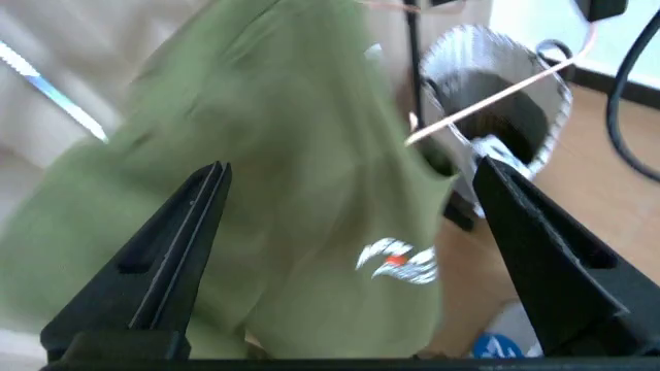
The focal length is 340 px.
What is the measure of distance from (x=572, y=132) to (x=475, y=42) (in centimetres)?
54.2

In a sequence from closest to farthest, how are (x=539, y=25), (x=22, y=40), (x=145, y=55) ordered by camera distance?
(x=22, y=40) < (x=145, y=55) < (x=539, y=25)

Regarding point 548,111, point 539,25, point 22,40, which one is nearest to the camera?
point 22,40

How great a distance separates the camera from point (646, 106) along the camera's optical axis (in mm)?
1194

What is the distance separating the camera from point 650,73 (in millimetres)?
1149

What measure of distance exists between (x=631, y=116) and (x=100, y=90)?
159.7 centimetres

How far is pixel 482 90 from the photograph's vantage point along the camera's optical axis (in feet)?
3.713

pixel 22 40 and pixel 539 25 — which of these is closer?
pixel 22 40

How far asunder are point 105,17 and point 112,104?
13.5 centimetres

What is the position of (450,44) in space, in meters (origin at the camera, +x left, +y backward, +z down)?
(-0.378, -1.011, -0.419)

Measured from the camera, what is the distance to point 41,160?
550 mm

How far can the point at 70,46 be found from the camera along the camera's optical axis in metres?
0.493

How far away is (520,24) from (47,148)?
1.563m

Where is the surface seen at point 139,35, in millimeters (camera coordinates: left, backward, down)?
(309, -558, -247)

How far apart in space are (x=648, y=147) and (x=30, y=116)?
1644mm

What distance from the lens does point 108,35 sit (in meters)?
0.525

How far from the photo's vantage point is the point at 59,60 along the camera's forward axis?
1.605 ft

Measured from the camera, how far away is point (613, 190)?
1076 millimetres

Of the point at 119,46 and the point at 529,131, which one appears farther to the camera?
the point at 529,131

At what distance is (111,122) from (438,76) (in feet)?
2.983

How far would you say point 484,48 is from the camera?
1032 millimetres

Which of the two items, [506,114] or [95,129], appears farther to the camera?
[506,114]

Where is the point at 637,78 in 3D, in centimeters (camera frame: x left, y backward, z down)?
(-111.2, -118.2, -37.0)
